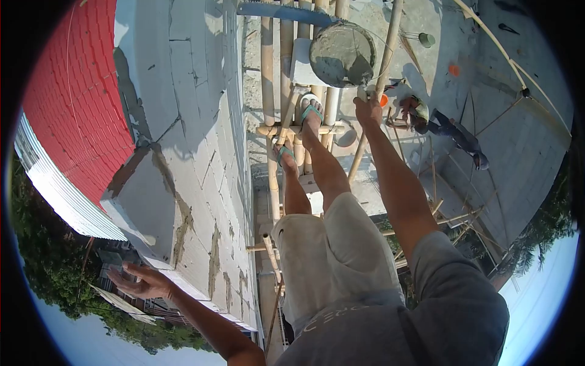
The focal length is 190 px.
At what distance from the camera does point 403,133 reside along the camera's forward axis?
9.143ft

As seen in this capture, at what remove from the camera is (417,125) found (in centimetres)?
227.1

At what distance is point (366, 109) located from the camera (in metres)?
0.456

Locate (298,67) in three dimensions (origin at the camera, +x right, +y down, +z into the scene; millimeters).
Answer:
(4, -454, 618)

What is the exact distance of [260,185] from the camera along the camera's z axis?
299.6 centimetres

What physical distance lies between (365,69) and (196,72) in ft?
2.165

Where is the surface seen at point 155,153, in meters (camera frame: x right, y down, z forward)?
(-0.366, -0.083, 0.377)

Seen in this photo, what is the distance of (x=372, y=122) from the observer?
438mm

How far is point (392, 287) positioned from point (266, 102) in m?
0.871

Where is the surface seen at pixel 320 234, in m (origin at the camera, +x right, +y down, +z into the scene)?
(0.077, 0.161, 0.609)

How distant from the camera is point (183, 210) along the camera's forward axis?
0.528m

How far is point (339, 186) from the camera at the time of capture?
24.24 inches

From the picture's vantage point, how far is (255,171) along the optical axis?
9.196ft

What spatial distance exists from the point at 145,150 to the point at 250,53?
2.009m

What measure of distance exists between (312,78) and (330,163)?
0.352 meters

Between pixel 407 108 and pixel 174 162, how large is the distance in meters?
2.775

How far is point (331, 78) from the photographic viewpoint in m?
0.545

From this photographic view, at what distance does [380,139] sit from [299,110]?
20.29 inches
